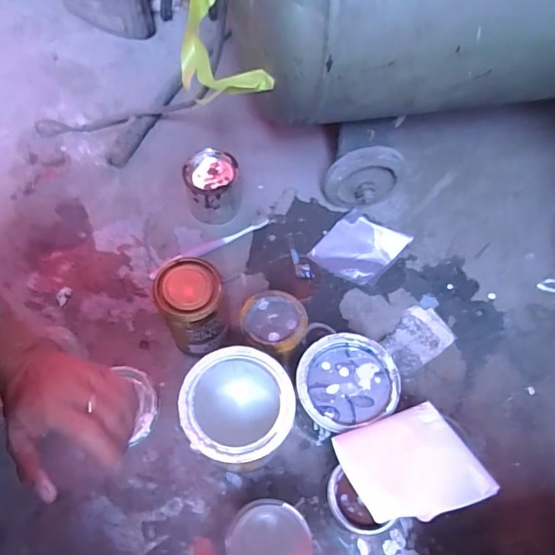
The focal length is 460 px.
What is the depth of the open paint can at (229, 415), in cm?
48.9
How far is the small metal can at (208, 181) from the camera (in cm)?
62.7
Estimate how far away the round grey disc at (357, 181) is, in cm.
61.0
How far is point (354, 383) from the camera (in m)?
0.445
